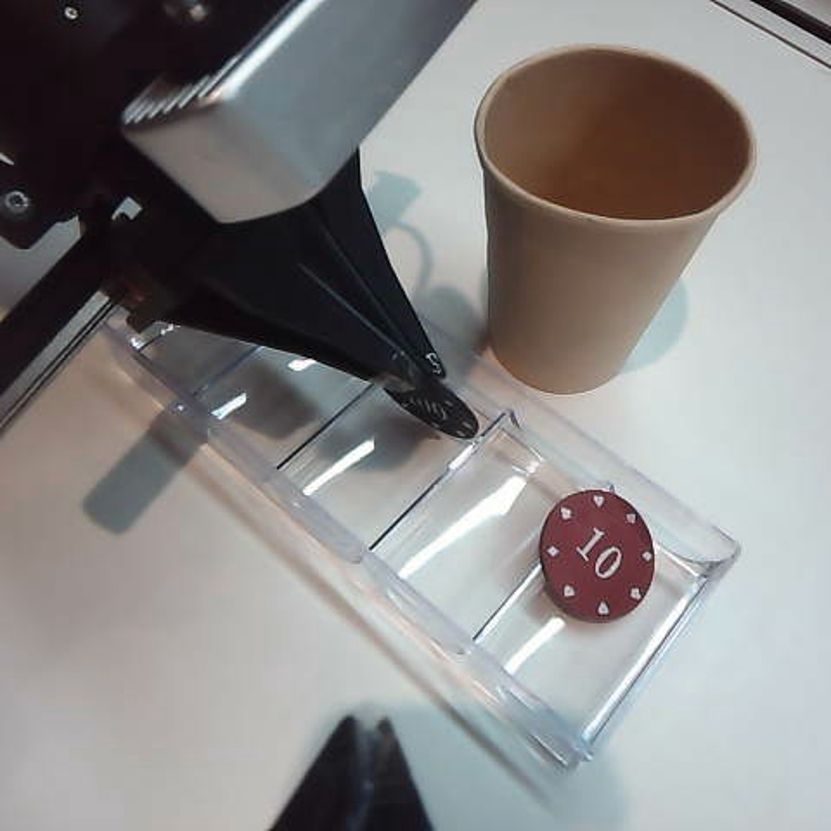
offset from gripper axis to the tan paper cup located at (x=615, y=154) - Right 6.2 centimeters, then up 1.9 centimeters
the red chip located at (x=596, y=541) horizontal side vs hand - Right
the tan paper cup located at (x=615, y=154) forward separation from the fingertips along the tool axis - 20.3 centimeters
approach-axis distance from the gripper tips to the red chip located at (x=596, y=541) - 12.0 centimeters
